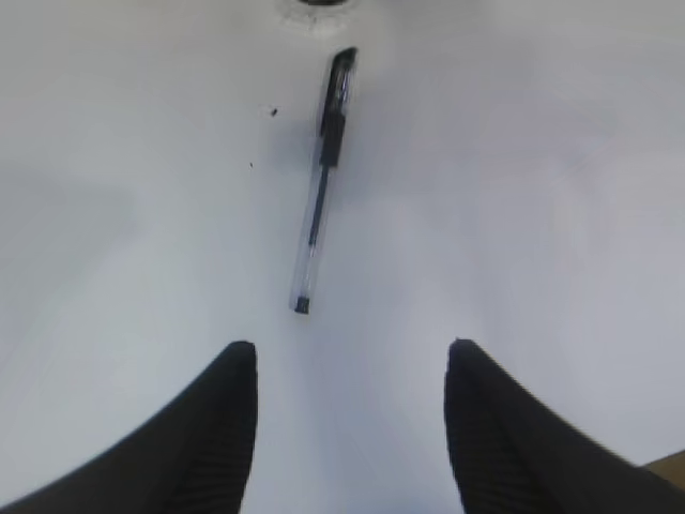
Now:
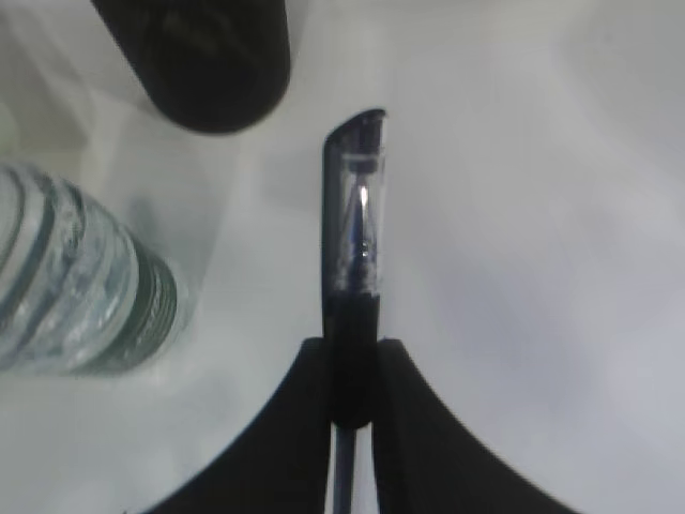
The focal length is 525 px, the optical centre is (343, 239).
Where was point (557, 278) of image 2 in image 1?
[625, 86]
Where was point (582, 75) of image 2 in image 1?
out of view
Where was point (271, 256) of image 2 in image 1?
out of view
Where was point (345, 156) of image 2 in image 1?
moved
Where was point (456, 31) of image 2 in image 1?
out of view
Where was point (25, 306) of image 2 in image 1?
out of view
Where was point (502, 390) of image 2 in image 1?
[559, 146]
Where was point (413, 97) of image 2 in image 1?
out of view
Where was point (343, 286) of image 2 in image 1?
moved
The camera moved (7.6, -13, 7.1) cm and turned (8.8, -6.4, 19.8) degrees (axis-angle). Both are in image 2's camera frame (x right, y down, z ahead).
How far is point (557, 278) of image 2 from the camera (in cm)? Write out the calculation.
Match in image 1: (625, 86)
Lens distortion: small
Without the rotation = (625, 86) rotated by (-8.8, 6.4, -19.8) degrees = (631, 66)
Parallax in y = 66 - 278 = -212 px
Pixels from centre = 66 - 239 = -173 px
Depth = (focal length · move down - pixels from centre · move ahead) / parallax = (525 · (-13) - (-173) · 7.1) / (-212) = (-6825 - (-1228.3)) / (-212) = -5596.7 / (-212) = 26.4 cm
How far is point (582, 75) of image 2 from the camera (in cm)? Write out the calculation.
Match in image 1: out of view, so can't triangulate
Depth ≈ 29.5 cm
